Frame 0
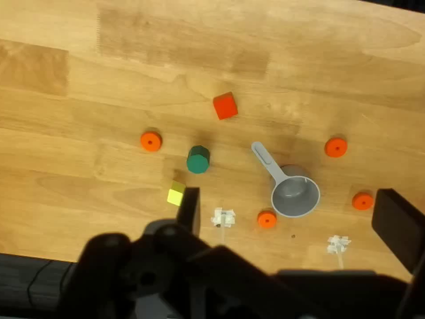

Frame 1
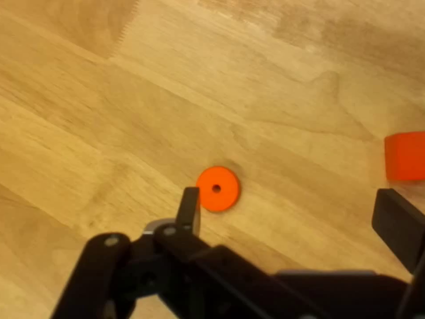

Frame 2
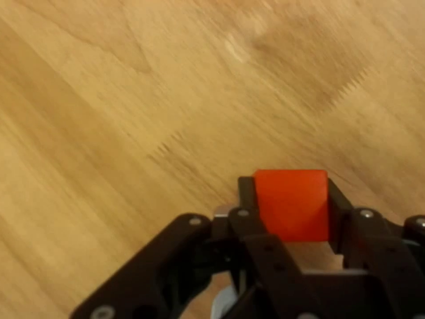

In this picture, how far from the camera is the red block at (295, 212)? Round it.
0.14 m
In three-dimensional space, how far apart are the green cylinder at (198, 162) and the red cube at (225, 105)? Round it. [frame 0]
0.11 m
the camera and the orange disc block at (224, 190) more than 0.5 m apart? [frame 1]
No
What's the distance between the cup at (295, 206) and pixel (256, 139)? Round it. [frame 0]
0.15 m
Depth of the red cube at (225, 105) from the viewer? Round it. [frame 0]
0.52 m
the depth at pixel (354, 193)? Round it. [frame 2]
0.18 m
